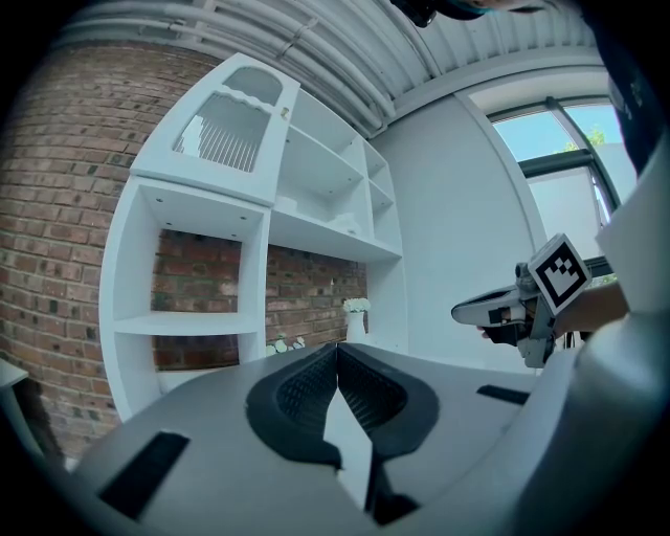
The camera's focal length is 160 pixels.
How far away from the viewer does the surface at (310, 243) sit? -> About 56.7 centimeters.
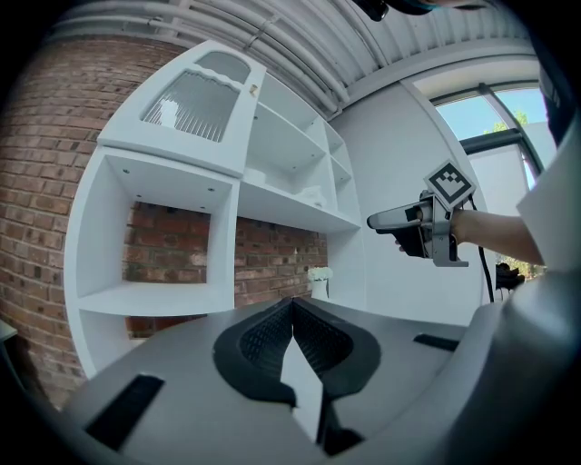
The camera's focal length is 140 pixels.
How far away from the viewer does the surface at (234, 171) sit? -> About 25.0 centimeters.
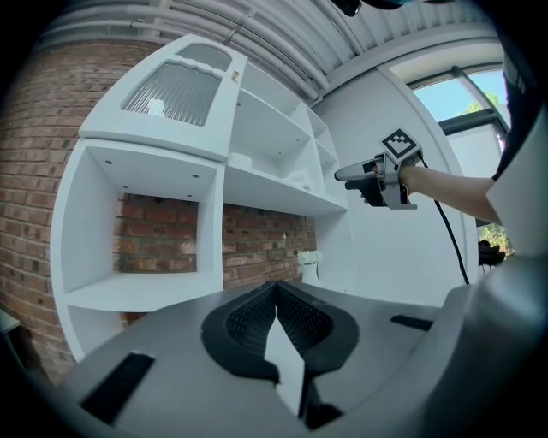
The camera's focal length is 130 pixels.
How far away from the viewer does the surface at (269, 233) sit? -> About 68.1 centimeters.
